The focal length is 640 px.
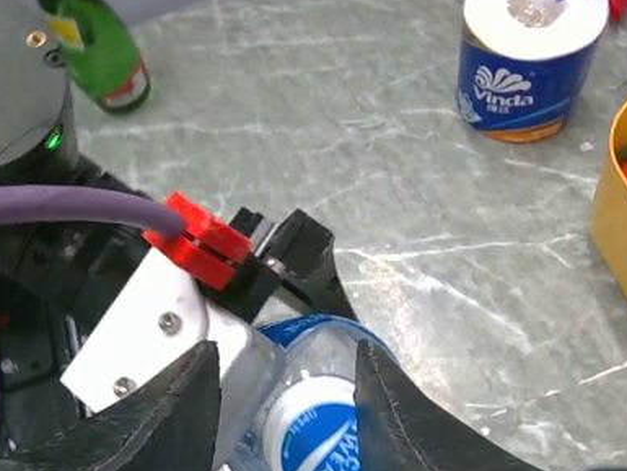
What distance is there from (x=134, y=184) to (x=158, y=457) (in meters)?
0.54

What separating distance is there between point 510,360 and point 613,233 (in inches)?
4.57

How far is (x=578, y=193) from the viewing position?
0.53 metres

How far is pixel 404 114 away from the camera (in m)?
0.59

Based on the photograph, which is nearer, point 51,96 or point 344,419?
point 344,419

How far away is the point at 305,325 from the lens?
0.19 meters

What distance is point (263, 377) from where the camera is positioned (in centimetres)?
16.5

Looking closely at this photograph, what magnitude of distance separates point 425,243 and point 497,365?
115 mm

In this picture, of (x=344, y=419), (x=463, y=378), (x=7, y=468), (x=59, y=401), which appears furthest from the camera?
(x=59, y=401)

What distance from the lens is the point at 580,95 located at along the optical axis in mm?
538

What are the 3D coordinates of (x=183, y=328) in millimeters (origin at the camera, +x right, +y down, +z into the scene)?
(-33, 24, 161)

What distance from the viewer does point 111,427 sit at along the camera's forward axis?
9.1 centimetres

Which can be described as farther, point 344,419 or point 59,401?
point 59,401

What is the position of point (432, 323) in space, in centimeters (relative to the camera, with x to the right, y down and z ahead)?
(9.2, 6.9, 49.5)

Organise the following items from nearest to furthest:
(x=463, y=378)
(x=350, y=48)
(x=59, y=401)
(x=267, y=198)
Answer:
1. (x=463, y=378)
2. (x=59, y=401)
3. (x=267, y=198)
4. (x=350, y=48)

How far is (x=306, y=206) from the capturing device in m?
0.56

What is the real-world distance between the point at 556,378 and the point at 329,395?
14.46 inches

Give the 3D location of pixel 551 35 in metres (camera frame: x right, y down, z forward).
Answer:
(0.173, -0.146, 0.477)

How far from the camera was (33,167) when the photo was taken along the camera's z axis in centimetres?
18.9

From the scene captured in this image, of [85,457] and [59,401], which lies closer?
[85,457]

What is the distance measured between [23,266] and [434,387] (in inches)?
12.76

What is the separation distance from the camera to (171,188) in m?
0.59

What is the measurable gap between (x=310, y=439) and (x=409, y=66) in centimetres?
52.4
